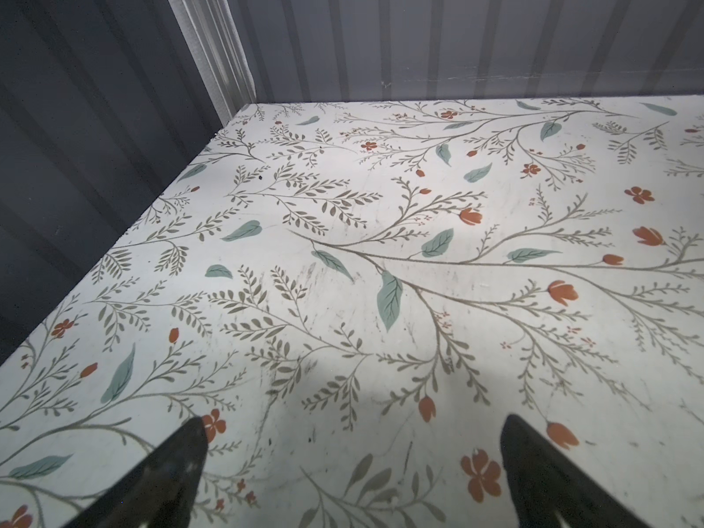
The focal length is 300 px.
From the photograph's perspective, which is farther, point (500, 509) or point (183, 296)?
point (183, 296)

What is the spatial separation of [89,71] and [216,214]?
6.36 inches

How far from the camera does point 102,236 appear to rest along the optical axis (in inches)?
11.03

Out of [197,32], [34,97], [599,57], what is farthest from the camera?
[197,32]

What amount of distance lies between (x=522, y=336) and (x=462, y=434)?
0.058 meters

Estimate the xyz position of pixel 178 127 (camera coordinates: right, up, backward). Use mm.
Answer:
(-206, 151, -352)

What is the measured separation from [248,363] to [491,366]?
0.130 m

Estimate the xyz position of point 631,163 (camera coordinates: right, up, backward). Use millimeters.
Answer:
(216, 72, -227)

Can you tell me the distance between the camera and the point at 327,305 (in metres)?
0.185

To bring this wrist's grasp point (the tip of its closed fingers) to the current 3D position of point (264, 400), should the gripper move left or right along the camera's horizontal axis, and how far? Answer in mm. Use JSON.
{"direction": "left", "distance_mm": 45}

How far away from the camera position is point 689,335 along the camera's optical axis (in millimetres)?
144

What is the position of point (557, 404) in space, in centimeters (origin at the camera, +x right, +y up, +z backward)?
(9.4, -6.0, -13.5)

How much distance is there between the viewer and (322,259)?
8.21 inches

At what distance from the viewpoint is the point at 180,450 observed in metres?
0.080

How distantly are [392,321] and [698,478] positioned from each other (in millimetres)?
134

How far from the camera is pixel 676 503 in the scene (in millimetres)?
111

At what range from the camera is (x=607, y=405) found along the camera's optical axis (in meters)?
0.132

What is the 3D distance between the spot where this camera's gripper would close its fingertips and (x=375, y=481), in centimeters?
5.0

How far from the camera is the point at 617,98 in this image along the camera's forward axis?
0.944 ft

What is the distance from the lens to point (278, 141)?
32.0 cm

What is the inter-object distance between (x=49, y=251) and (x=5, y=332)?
6.2 centimetres

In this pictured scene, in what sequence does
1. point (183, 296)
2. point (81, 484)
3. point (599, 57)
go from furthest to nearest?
point (599, 57)
point (183, 296)
point (81, 484)

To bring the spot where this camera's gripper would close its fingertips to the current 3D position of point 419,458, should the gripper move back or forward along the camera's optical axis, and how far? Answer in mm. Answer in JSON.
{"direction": "forward", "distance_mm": 36}

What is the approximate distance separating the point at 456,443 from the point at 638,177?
0.229m

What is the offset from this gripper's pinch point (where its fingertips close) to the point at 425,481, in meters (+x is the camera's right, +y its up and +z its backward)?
(0.031, -0.035, -0.031)

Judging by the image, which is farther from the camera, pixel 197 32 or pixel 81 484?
pixel 197 32
